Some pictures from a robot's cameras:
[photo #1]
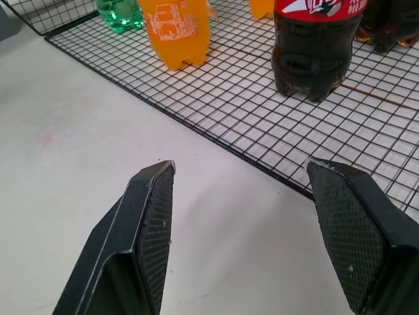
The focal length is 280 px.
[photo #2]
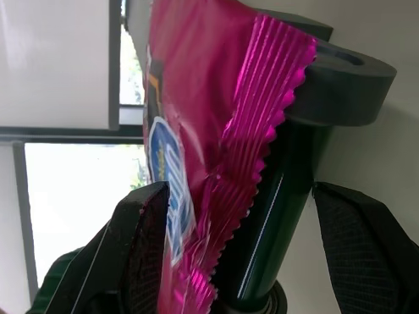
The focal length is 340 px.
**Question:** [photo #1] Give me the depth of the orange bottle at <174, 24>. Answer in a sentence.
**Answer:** The orange bottle at <174, 24> is at a depth of 25.5 cm.

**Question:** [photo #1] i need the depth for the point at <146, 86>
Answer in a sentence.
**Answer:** The image puts the point at <146, 86> at a depth of 29.8 cm.

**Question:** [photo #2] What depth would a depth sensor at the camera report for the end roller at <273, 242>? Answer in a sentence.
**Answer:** From where the picture was taken, the end roller at <273, 242> is about 9.8 cm away.

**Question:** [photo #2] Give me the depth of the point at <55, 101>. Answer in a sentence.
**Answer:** Seen from the camera, the point at <55, 101> lies at a depth of 89.2 cm.

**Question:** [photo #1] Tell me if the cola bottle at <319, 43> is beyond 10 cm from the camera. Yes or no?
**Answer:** yes

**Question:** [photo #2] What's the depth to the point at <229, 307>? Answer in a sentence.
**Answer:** The point at <229, 307> lies at roughly 11.1 cm from the camera.

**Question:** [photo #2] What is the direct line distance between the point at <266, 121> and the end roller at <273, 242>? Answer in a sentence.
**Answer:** distance from the point at <266, 121> to the end roller at <273, 242> is roughly 4.4 cm

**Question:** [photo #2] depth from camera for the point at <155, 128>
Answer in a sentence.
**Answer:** By my estimate, the point at <155, 128> is 13.4 cm from the camera.

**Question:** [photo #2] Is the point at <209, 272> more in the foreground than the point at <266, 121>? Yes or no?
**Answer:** no

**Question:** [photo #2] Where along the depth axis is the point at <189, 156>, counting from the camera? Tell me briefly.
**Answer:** The point at <189, 156> is at a depth of 9.3 cm.

